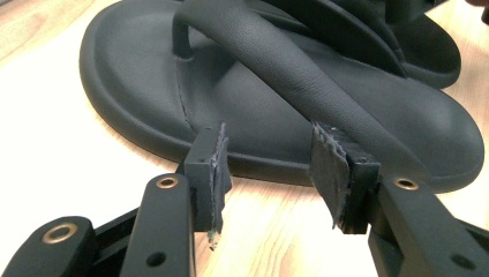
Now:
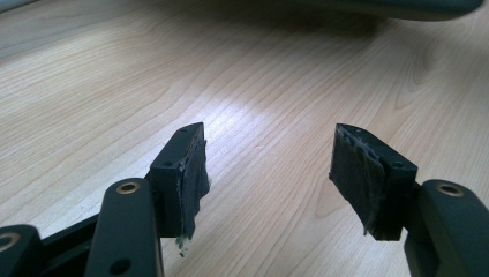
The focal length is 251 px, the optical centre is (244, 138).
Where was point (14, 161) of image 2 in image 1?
out of view
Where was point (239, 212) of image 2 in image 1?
out of view
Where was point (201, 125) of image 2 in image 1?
on the gripper
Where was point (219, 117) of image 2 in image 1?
hidden
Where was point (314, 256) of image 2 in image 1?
out of view
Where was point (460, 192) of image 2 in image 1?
on the gripper
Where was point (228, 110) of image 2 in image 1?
hidden
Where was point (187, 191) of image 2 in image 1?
on the gripper
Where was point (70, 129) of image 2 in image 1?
out of view
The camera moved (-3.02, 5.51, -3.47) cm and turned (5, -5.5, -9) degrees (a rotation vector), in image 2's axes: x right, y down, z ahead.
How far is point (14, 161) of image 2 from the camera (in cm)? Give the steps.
Same point in image 1: out of view, so can't triangulate
Depth by eye ≈ 13.1 cm
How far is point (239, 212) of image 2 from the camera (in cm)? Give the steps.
Same point in image 1: out of view, so can't triangulate
Depth by eye ≈ 14.7 cm
